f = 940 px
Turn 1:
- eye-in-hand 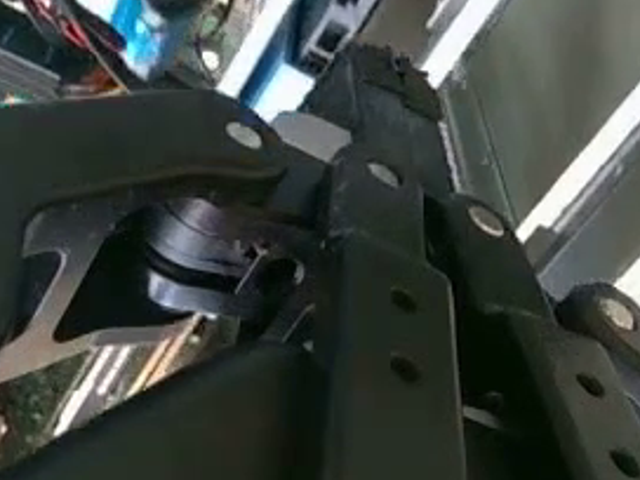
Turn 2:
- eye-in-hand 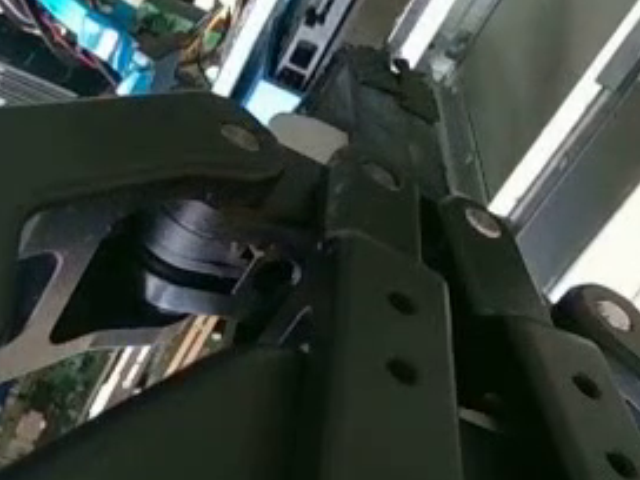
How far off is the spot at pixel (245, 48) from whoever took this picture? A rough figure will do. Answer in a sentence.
The spot at pixel (245, 48) appears at a camera distance of 245 mm.
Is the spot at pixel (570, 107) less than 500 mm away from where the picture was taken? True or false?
true
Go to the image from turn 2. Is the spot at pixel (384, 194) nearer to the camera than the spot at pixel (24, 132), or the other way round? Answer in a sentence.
Looking at the spot at pixel (24, 132) and the spot at pixel (384, 194), the camera sits closer to the spot at pixel (24, 132).
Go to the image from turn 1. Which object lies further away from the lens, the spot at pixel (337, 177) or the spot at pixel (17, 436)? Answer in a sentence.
Measured from the camera, the farther of the spot at pixel (337, 177) and the spot at pixel (17, 436) is the spot at pixel (17, 436).
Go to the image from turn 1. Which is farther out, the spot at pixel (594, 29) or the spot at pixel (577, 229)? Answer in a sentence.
Of the pair the spot at pixel (594, 29) and the spot at pixel (577, 229), the one farther out is the spot at pixel (594, 29).
